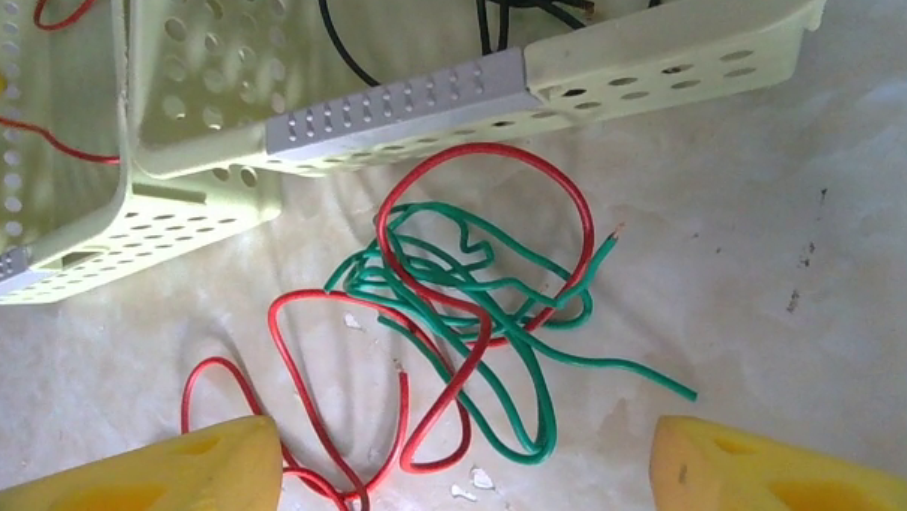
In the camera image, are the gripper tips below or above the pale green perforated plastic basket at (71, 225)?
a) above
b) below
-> b) below
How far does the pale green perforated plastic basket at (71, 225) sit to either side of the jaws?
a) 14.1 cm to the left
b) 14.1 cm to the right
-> a) 14.1 cm to the left
